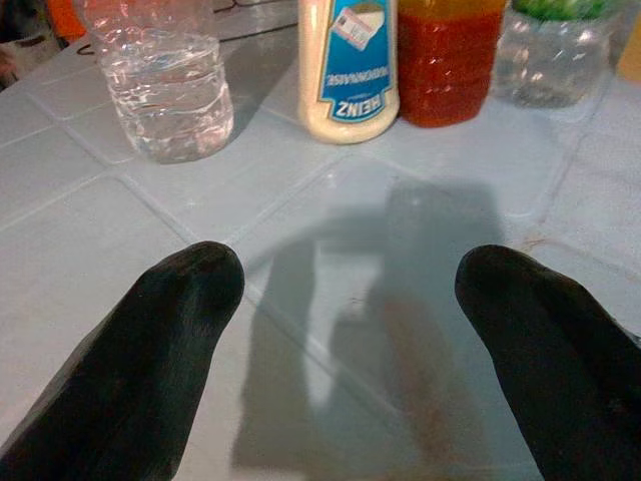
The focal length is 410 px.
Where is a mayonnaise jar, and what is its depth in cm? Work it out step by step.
Location: (348, 100)
Endpoints: (299, 72), (396, 72)
Span in the image = 396 - 299 = 97 px
True span ≈ 5.3 cm
Depth = focal length * true span / span in the image = 410 * 5.3 / 97 = 22.4 cm
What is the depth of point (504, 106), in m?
0.26
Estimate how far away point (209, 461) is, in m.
0.11
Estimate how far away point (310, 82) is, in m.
0.21
